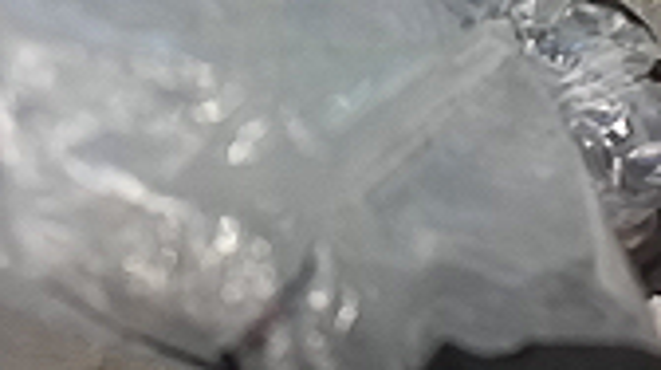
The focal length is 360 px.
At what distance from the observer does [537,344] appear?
0.256 feet
